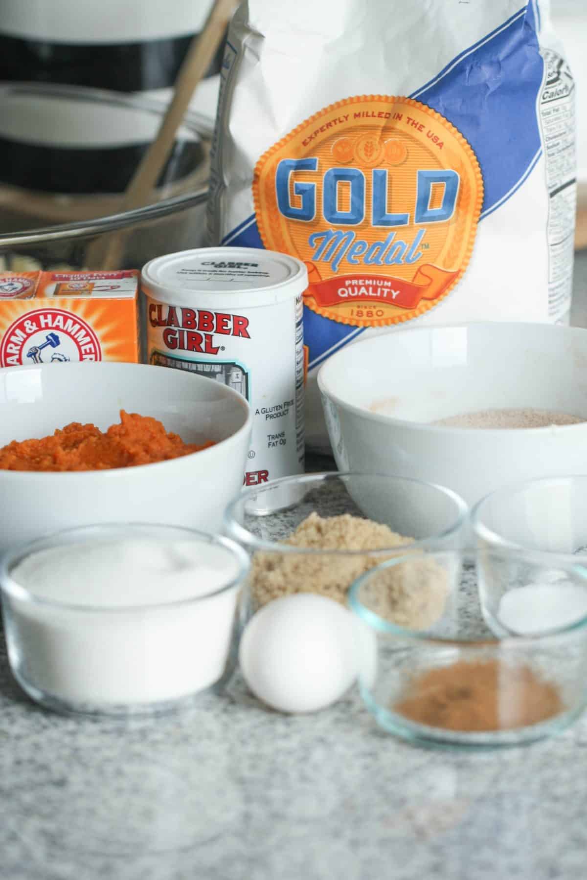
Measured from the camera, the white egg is 23.9 in away.
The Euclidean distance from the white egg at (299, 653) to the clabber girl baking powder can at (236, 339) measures 7.1 in.
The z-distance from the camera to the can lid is 30.1 in.
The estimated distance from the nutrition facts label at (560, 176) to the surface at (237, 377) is 7.4 in.
